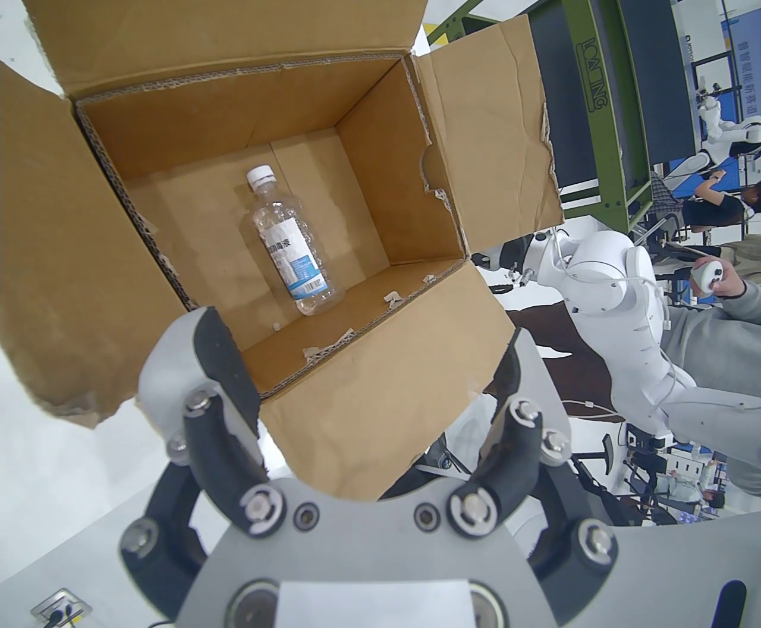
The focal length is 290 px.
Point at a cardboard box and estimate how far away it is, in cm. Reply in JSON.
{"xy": [413, 164], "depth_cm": 34.0}
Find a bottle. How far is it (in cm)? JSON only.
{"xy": [289, 241], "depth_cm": 32.8}
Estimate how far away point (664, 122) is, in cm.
88.4
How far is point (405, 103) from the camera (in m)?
0.309
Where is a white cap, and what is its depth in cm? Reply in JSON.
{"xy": [260, 175], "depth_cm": 32.2}
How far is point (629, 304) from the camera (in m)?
0.352
